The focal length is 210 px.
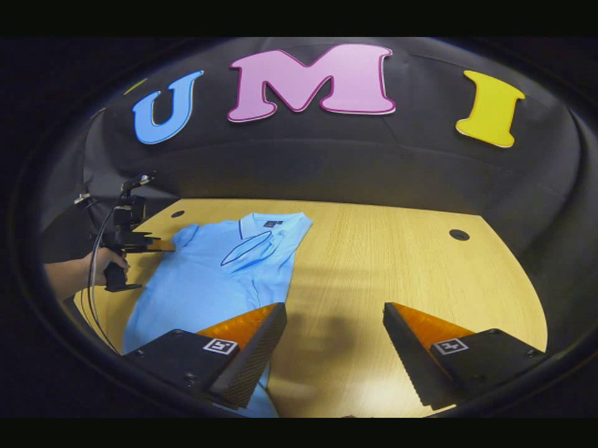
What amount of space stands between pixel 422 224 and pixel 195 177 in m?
0.710

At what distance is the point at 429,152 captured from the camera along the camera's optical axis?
14.88 inches

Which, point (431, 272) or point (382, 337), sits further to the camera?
point (431, 272)

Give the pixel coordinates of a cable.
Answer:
[92,274]

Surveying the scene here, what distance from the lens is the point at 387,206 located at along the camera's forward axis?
0.523 m

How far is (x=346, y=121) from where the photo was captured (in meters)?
0.385

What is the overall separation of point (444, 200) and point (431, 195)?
4.7cm

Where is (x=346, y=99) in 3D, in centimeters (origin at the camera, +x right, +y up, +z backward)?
(8.3, 29.4, -34.3)

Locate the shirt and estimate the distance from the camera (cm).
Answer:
(210, 280), 32.4 cm

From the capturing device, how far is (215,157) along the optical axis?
543 millimetres

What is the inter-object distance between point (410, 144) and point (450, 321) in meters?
0.410

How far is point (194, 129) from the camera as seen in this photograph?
0.478 m

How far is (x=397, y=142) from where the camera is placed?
0.390 m

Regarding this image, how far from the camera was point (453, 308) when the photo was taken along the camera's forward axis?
0.212m

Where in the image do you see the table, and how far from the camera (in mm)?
[408, 261], 329 mm

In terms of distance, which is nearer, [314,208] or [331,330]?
[331,330]

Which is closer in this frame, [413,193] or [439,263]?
[439,263]

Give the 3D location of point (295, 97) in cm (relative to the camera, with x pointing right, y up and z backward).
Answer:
(-2.0, 30.9, -36.2)

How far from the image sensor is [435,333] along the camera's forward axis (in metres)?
0.076
